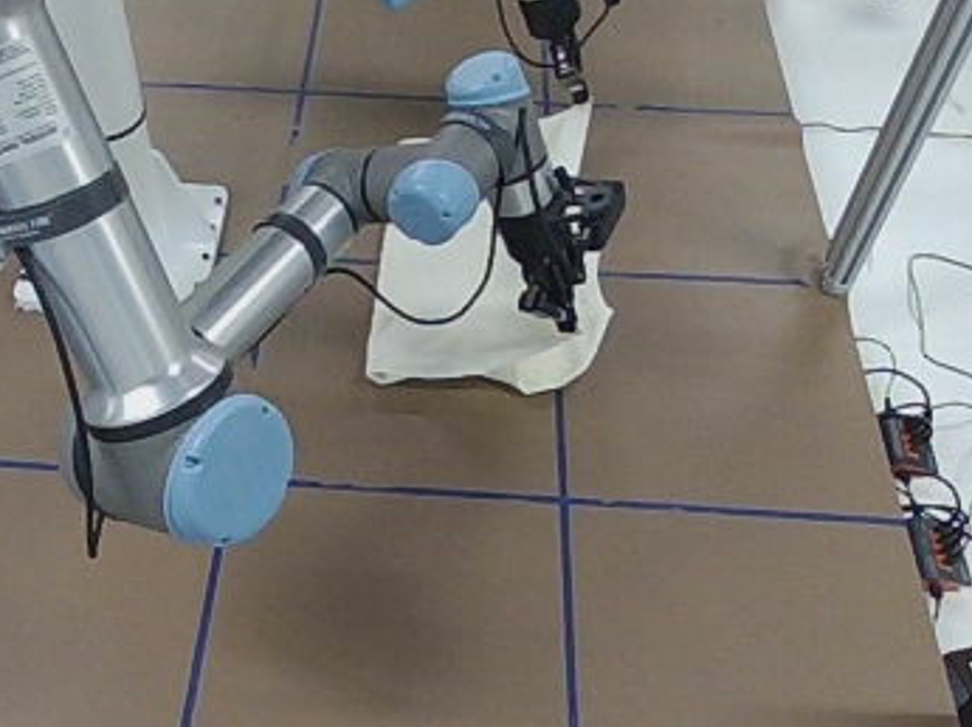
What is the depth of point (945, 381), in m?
1.491
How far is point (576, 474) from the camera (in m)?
1.260
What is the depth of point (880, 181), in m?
1.283
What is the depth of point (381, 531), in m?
1.216
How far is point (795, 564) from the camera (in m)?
1.188
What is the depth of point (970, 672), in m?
1.145
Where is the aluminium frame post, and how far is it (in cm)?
(939, 88), 116.4 cm
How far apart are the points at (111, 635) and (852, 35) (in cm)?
183.4
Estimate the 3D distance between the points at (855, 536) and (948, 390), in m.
0.424
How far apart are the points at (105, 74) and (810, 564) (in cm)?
98.9
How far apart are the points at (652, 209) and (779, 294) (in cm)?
23.5
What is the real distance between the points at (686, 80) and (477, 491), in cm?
95.2
